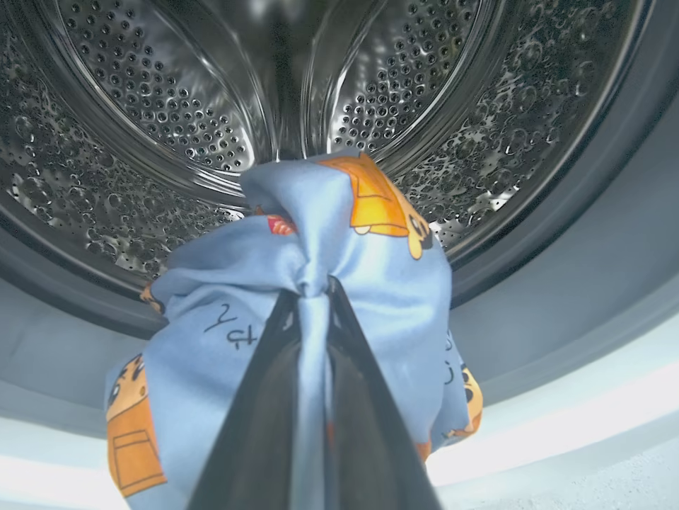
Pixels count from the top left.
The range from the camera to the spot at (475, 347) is 0.198 meters.
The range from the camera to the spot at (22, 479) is 0.204 meters.
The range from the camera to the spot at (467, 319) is 0.210 meters.
